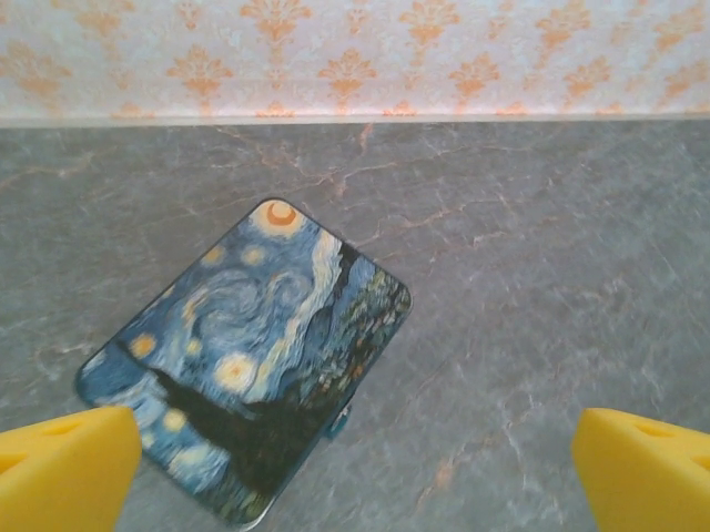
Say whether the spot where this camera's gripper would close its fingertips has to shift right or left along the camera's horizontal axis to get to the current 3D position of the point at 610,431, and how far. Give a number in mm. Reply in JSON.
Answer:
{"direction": "right", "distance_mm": 48}

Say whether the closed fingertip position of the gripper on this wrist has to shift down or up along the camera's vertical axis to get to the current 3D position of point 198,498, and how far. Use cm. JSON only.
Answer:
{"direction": "down", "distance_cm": 8.2}

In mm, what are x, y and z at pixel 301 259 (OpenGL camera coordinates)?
(-32, 5, -290)

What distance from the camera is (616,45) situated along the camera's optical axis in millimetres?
470

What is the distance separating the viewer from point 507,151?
47.7cm

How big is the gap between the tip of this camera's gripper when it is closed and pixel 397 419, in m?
0.248

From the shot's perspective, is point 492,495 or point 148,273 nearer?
point 492,495

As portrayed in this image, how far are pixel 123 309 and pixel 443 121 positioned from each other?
370 mm

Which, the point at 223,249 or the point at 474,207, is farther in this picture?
the point at 474,207

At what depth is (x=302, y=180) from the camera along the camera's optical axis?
0.416 meters

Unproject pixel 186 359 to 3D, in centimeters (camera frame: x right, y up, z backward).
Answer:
(-9.3, -5.3, -24.9)

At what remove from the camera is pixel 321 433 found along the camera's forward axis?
243 mm

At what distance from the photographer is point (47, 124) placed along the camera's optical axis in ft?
1.318

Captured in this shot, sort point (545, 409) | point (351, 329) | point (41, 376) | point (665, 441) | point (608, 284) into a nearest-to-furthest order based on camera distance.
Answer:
1. point (665, 441)
2. point (351, 329)
3. point (41, 376)
4. point (545, 409)
5. point (608, 284)

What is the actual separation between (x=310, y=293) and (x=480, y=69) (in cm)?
33.9

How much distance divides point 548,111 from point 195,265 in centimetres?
47.1

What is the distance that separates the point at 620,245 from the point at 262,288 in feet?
1.213

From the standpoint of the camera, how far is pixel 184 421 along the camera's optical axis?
23.4cm

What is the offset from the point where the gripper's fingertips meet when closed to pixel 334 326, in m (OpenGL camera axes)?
(-0.011, -0.002, -0.179)

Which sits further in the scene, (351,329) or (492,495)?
(492,495)

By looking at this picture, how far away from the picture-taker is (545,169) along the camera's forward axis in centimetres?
47.4

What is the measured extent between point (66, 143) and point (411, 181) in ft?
1.064

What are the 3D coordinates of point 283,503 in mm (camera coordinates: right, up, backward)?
(-44, -158, -289)

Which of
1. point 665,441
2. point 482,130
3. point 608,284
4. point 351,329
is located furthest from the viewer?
point 482,130

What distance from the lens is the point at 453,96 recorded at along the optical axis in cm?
49.2

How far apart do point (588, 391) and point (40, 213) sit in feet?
1.570

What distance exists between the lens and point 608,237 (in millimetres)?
441
